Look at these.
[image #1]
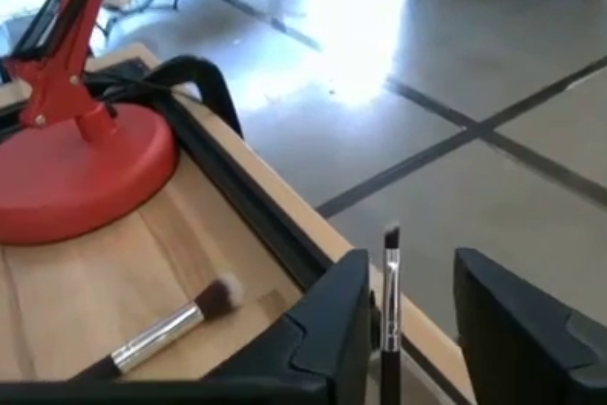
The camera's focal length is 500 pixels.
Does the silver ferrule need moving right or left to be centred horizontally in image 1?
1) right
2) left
1
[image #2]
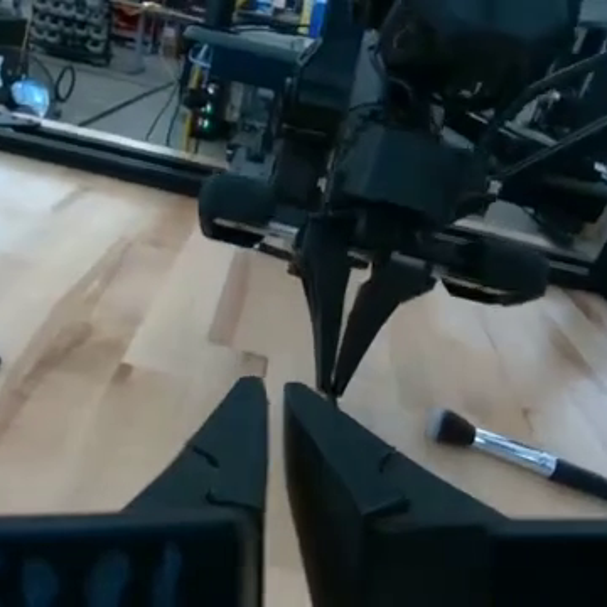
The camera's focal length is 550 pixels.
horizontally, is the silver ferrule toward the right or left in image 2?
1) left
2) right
2
